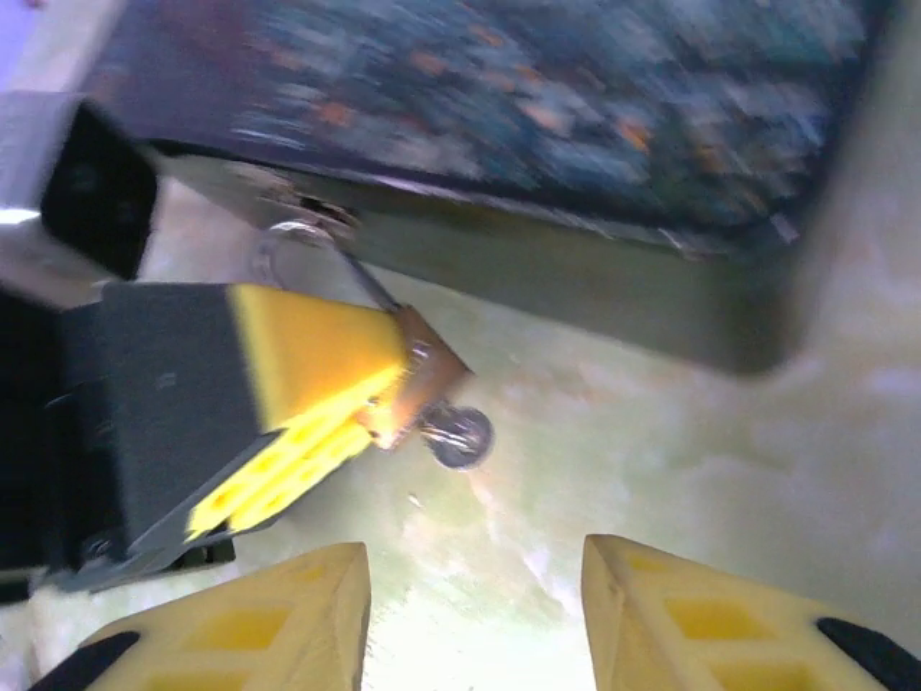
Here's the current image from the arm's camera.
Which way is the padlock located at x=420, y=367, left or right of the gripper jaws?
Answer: It's left for the padlock located at x=420, y=367.
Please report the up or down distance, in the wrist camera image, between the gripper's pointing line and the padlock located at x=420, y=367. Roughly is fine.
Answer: Just 1 cm up.
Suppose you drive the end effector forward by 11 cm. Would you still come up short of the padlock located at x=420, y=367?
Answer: No
